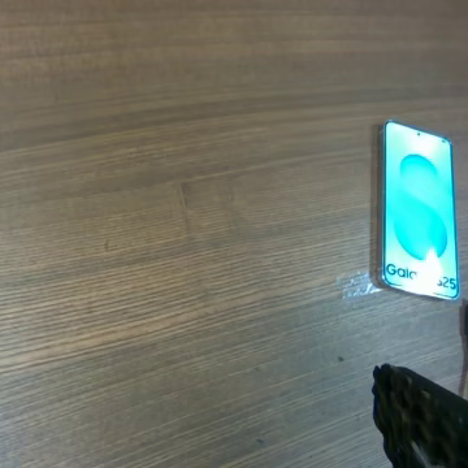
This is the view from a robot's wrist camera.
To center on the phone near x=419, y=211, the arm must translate right.
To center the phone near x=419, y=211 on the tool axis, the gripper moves 18.8 centimeters to the right and 6.0 centimeters down.
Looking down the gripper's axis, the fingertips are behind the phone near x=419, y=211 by 24.5 centimeters.
